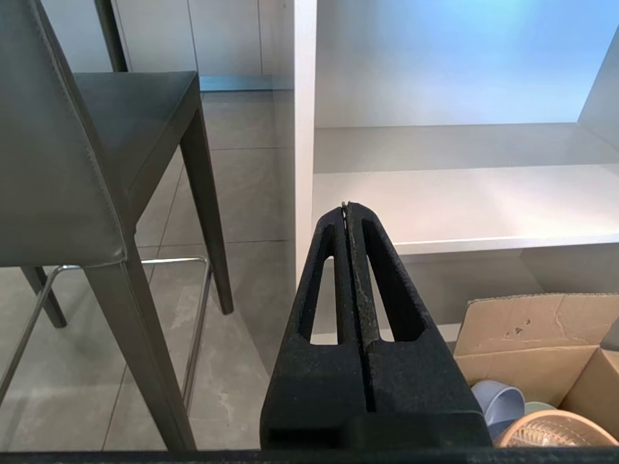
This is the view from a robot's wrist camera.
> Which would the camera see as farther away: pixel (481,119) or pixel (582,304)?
Pixel (481,119)
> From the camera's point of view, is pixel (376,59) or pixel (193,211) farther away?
Pixel (193,211)
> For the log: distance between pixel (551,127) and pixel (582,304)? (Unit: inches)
13.8 inches
